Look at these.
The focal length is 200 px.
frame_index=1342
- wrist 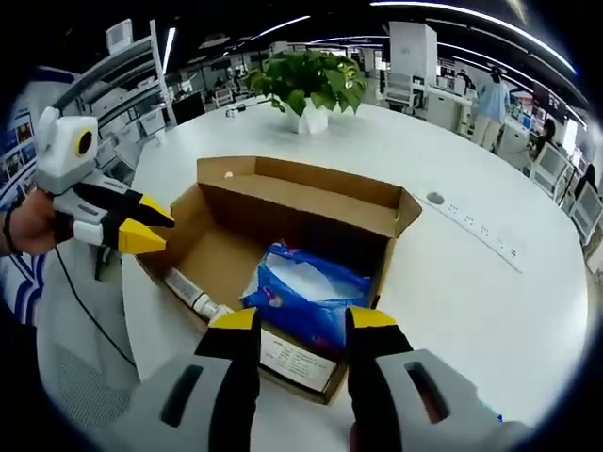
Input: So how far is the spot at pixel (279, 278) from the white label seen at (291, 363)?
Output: 87 mm
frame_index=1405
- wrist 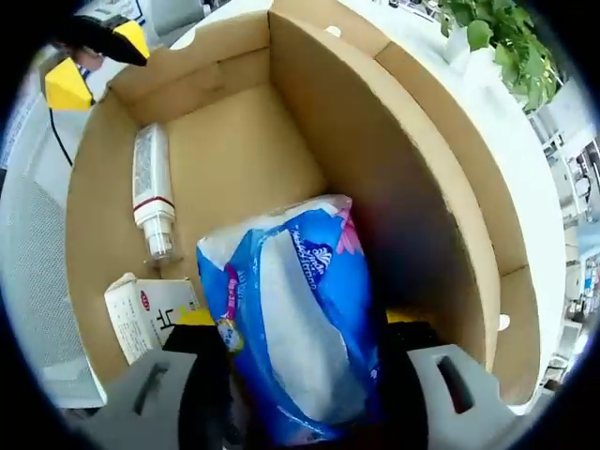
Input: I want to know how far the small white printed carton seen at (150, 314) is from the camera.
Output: 63 mm
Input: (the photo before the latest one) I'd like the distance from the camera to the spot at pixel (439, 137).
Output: 566 mm
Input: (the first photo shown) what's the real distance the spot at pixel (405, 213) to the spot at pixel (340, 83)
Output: 413 mm
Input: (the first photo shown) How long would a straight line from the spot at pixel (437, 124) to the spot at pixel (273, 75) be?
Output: 2803 mm
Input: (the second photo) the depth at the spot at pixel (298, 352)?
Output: 64 mm
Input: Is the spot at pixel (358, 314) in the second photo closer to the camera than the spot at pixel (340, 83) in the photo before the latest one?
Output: yes
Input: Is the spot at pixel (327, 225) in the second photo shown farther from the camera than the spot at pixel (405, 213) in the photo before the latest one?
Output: no
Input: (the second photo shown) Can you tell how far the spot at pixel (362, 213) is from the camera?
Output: 109 mm
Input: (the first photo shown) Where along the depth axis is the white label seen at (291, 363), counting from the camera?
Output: 126 mm
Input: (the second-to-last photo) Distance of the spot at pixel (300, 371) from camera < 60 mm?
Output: no
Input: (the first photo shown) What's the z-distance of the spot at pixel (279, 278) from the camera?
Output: 193 mm
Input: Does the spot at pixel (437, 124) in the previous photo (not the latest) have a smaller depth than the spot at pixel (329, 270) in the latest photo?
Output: no
